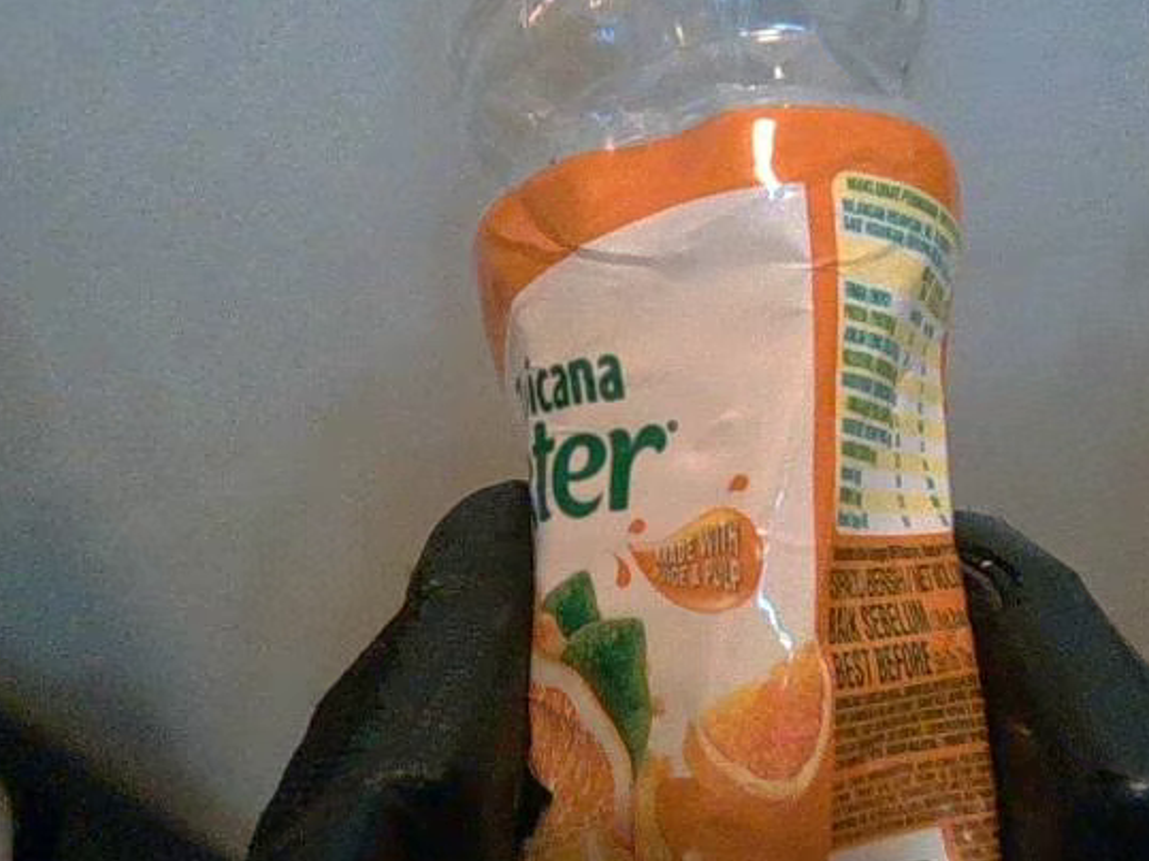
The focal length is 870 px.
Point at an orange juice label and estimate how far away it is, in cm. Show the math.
Location: (721, 299)
Opposite edges: (537, 560), (950, 541)
Span in pixels = √((950 - 537)² + (560 - 541)²) = 413 px
Physical span ≈ 3.6 cm
Distance from the camera = focal length · physical span / span in pixels = 870 · 3.6 / 413 = 7.6 cm
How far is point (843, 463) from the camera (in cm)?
7.1
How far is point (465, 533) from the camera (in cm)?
8.4
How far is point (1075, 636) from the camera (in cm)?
7.1
